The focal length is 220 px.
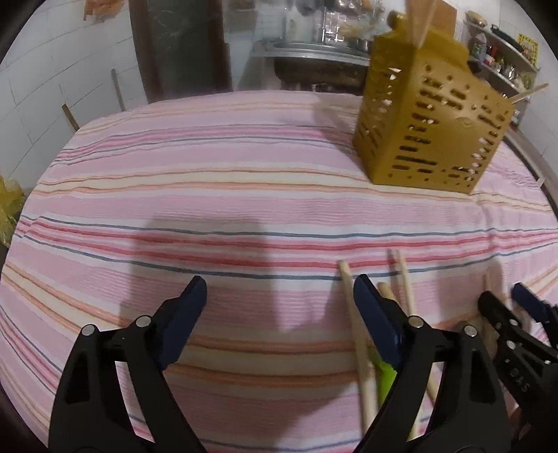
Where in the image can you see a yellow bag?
(9, 209)

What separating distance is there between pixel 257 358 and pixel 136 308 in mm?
82

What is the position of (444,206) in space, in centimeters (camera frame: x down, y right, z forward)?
(-1.5, 16.3, 16.5)

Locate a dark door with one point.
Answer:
[181, 45]

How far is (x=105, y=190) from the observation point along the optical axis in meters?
0.167

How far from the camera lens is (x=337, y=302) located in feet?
0.388

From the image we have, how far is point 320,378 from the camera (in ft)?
0.300

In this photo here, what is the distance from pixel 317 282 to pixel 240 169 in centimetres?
11.5

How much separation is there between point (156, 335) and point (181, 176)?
14.7 cm

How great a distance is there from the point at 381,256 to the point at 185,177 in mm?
171

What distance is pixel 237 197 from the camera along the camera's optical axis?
164 millimetres

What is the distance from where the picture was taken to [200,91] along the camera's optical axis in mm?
1247

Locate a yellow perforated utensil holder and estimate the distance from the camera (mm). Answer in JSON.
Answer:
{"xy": [429, 129], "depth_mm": 132}

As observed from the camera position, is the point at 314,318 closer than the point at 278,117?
Yes

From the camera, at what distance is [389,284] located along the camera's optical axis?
4.87 inches

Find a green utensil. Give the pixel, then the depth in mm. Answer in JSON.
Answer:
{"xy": [385, 378], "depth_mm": 84}

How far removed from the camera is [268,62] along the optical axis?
0.767 meters

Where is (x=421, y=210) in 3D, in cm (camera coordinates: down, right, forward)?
(-1.1, 12.8, 16.2)

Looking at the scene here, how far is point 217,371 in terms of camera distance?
0.303 feet

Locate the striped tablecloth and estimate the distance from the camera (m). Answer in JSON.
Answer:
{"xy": [209, 195], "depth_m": 0.164}

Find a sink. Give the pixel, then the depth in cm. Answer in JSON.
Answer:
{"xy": [314, 53], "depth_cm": 64.5}

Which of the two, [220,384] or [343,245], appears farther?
[343,245]

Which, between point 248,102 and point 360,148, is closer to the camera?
point 360,148
